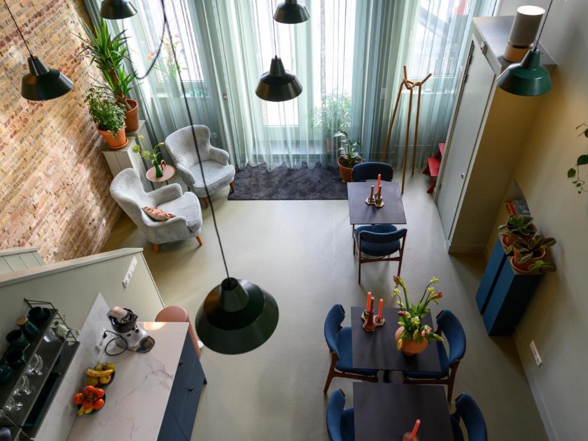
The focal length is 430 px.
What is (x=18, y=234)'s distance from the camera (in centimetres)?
421

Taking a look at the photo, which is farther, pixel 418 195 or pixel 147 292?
pixel 418 195

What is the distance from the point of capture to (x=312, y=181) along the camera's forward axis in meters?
6.67

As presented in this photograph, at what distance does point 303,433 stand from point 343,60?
457 cm

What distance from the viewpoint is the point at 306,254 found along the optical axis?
544 centimetres

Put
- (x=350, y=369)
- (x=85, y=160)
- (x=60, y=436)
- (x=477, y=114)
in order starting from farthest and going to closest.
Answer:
(x=85, y=160)
(x=477, y=114)
(x=350, y=369)
(x=60, y=436)

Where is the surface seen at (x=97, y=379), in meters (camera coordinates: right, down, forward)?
(-1.49, 1.21, 3.26)

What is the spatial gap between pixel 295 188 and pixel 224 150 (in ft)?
4.25

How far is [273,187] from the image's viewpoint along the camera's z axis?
661 cm

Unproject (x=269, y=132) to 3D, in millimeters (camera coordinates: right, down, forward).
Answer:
(-378, -1367, 6663)

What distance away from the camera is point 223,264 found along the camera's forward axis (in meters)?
5.29

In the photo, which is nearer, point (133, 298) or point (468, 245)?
point (133, 298)

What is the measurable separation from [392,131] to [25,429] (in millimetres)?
5596

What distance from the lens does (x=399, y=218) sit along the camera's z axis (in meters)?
4.80

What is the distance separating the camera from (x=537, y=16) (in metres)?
3.41

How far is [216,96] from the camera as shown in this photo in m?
6.23

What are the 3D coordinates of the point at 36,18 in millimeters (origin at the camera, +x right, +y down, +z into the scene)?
(-2797, -2195, 4678)

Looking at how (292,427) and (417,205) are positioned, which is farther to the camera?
(417,205)

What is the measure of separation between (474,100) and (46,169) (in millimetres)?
4669

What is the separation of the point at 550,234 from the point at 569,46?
1.52 meters

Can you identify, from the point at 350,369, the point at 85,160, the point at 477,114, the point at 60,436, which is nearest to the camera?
the point at 60,436

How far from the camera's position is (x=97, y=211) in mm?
5690

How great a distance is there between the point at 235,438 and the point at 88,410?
1290mm
